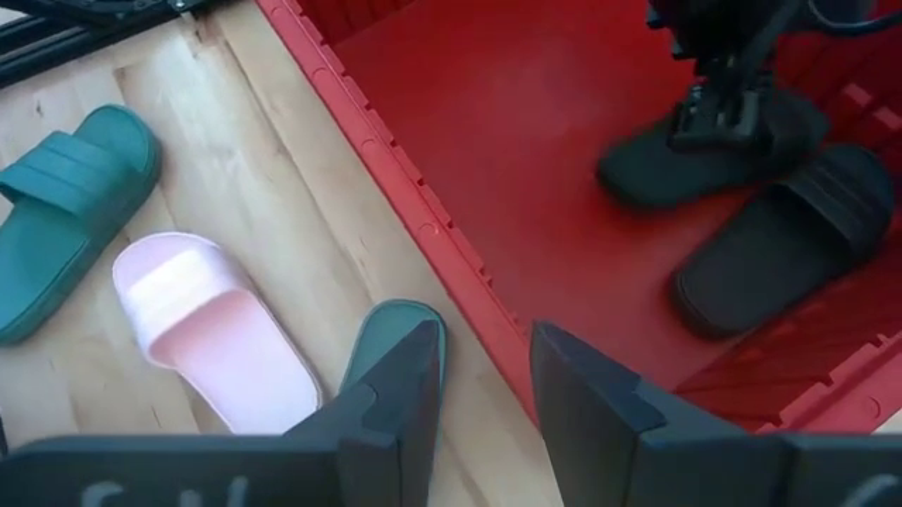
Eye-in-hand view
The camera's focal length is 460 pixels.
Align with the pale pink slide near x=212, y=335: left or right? left
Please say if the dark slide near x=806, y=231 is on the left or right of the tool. right
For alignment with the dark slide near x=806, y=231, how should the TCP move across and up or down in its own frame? right 297 millimeters and down 61 millimeters
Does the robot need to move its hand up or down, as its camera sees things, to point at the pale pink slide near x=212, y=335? down
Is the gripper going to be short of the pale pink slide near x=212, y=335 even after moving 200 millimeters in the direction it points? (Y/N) Y
